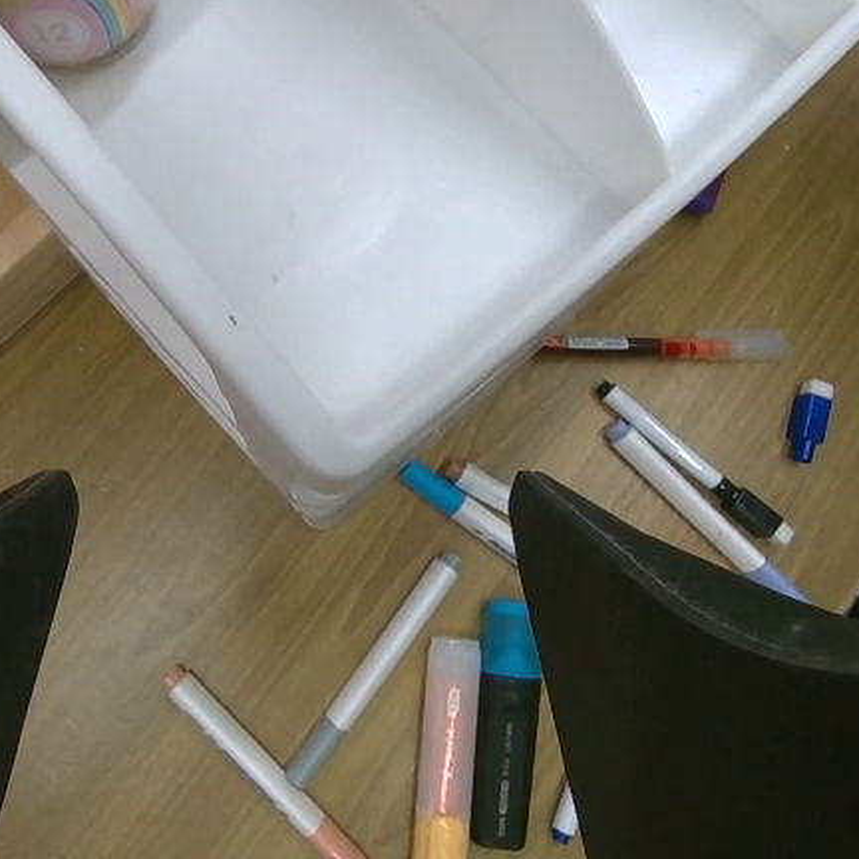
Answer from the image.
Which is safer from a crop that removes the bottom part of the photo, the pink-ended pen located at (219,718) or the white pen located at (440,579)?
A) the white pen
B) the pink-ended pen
A)
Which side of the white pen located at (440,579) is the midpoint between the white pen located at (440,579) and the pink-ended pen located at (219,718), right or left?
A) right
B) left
B)
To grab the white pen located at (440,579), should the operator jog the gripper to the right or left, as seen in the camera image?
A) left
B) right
B)
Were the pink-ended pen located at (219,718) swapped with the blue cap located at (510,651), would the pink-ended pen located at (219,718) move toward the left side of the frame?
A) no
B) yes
A)
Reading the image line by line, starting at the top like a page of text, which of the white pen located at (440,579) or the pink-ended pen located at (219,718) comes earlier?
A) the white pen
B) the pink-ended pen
A)
